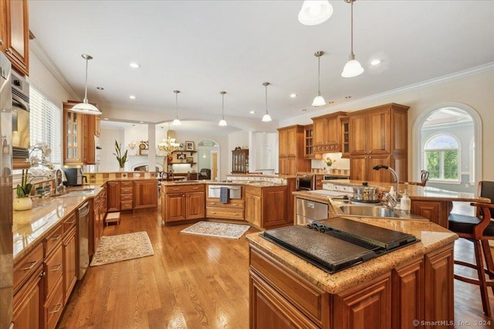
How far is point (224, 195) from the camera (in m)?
4.715
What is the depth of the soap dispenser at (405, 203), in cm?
190.6
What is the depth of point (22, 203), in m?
1.883
